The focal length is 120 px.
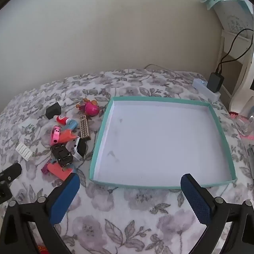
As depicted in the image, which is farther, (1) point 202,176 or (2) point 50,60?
(2) point 50,60

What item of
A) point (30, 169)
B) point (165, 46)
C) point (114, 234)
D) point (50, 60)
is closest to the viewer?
point (114, 234)

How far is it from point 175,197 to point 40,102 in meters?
0.619

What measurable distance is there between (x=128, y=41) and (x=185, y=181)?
1.900 ft

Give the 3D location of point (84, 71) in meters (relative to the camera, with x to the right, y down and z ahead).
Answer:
(-0.224, -0.300, 0.573)

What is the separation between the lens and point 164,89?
401 mm

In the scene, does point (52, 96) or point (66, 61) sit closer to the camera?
point (52, 96)

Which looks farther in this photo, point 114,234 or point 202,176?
point 202,176

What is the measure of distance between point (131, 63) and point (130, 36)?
0.142 metres

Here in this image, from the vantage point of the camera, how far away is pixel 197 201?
0.208 ft

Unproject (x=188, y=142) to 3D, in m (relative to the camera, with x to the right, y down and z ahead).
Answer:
(0.142, 0.034, 0.256)

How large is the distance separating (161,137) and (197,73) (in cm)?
45.7

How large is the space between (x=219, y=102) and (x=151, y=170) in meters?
0.371

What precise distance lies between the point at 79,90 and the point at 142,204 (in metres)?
0.447

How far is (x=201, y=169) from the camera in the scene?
0.688 feet

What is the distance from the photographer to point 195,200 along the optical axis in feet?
0.218

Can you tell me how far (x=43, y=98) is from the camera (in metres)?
0.472

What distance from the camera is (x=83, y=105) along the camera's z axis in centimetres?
34.2

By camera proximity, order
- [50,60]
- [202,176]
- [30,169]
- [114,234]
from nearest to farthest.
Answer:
[114,234]
[202,176]
[30,169]
[50,60]

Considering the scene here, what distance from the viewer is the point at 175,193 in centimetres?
18.9

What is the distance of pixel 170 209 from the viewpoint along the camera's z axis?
0.170 m

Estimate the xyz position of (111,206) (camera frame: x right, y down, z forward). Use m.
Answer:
(-0.030, 0.142, 0.186)

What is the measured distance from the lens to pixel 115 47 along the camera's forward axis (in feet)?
1.585
